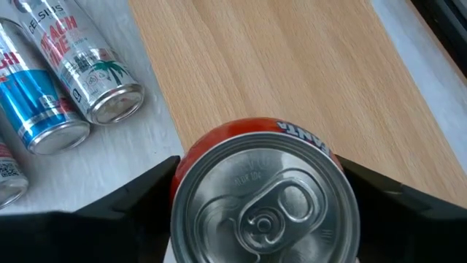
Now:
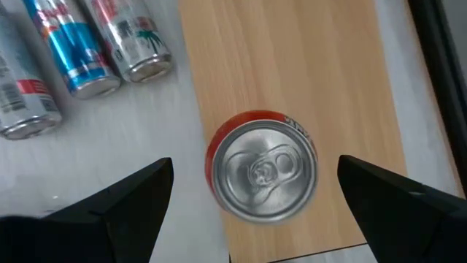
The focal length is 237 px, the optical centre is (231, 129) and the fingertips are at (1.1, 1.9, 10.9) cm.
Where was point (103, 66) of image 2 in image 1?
[64, 112]
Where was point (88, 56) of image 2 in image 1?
[44, 103]
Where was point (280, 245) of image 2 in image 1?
out of view
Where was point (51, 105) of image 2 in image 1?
[10, 169]
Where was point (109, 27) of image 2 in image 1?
[62, 66]
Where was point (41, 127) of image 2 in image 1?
[4, 197]
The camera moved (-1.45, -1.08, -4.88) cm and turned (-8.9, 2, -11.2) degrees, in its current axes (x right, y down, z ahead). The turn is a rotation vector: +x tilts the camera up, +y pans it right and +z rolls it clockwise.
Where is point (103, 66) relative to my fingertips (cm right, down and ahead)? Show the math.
Match in image 1: (64, 112)
Lens distortion: small
Without the rotation = (64, 112) rotated by (8.9, -2, 11.2) degrees = (56, 38)
Disparity in x = 56 - 103 = -47 px
Pixels from centre = 56 - 231 = -175 px
Depth = (focal length * move right - pixels from centre * move ahead) / disparity = (237 * (-1.45) - (-175) * (-4.88)) / (-47) = (-343.65 - 854) / (-47) = -1197.65 / (-47) = 25.5 cm
Right of the camera = (x - centre x) * depth / focal length = (103 - 231) * 25.5 / 237 = -13.8 cm
Down from the camera = (y - centre y) * depth / focal length = (66 - 129) * 25.5 / 237 = -6.8 cm
Offset = (right, down, depth) - fingertips = (-13.8, -6.8, 25.5) - (1.1, 1.9, 10.9) = (-14.9, -8.7, 14.6) cm
Is that point where the fingertips would close? no
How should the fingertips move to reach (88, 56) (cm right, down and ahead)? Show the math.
Match in image 1: (44, 103)
Lens distortion: small
Without the rotation = (44, 103) rotated by (8.9, -2, 11.2) degrees = (35, 24)
Disparity in x = 35 - 88 = -53 px
Pixels from centre = 35 - 231 = -196 px
Depth = (focal length * move right - pixels from centre * move ahead) / disparity = (237 * (-1.45) - (-196) * (-4.88)) / (-53) = (-343.65 - 956.48) / (-53) = -1300.13 / (-53) = 24.5 cm
Right of the camera: about -14.9 cm
Down from the camera: about -7.7 cm
Offset = (right, down, depth) - fingertips = (-14.9, -7.7, 24.5) - (1.1, 1.9, 10.9) = (-16.0, -9.6, 13.6) cm
Is that point where the fingertips would close? no
